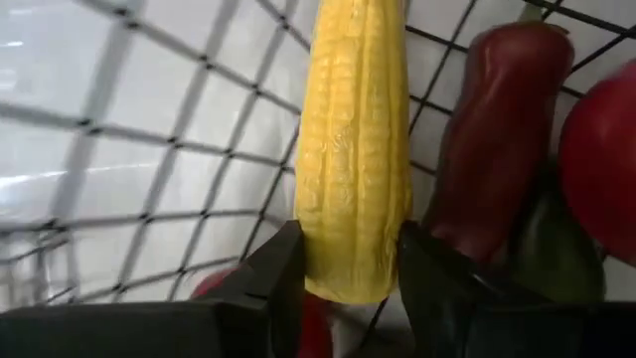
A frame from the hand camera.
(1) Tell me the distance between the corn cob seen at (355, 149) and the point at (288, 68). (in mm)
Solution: 80 mm
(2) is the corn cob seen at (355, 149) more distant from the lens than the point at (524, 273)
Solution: no
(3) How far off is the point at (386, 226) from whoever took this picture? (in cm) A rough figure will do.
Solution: 9 cm
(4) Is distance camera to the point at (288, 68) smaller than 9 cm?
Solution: no
